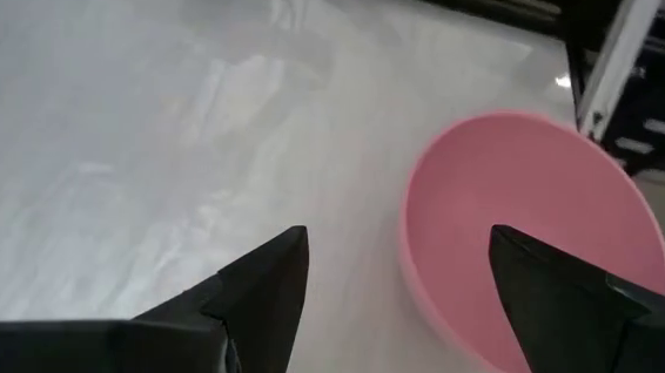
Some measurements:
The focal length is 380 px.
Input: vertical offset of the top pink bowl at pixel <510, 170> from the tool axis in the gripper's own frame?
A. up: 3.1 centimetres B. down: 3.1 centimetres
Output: B
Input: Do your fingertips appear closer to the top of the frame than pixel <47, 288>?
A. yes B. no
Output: A
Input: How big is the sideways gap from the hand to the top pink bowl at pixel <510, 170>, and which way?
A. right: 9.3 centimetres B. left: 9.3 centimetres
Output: A
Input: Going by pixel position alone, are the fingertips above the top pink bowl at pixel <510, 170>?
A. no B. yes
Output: A
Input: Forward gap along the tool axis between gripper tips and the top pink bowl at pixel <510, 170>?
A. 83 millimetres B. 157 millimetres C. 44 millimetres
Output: B
